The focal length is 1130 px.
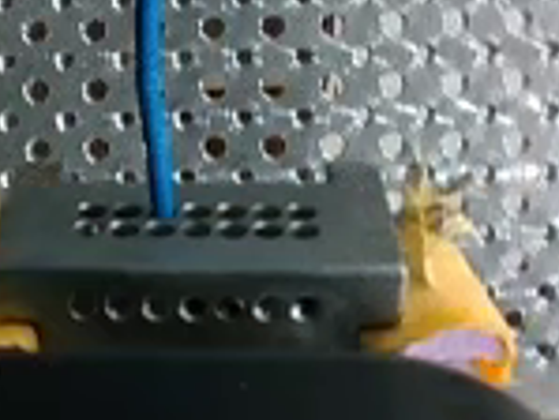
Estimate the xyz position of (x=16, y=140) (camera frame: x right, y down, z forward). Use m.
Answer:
(-0.093, -0.025, 0.396)

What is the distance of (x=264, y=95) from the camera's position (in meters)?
0.395

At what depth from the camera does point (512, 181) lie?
0.399m

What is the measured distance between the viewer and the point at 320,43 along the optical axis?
393mm

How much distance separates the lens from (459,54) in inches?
15.47

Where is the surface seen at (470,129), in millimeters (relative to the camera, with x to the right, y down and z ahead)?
(66, -28, 397)

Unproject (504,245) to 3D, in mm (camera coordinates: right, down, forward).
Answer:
(78, 12, 401)

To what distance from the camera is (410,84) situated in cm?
39.5

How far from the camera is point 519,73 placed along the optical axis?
39.4 centimetres

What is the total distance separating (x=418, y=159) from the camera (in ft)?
1.307

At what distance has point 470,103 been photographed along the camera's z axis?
39.5 cm

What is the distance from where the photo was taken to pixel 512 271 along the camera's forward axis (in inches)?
15.82
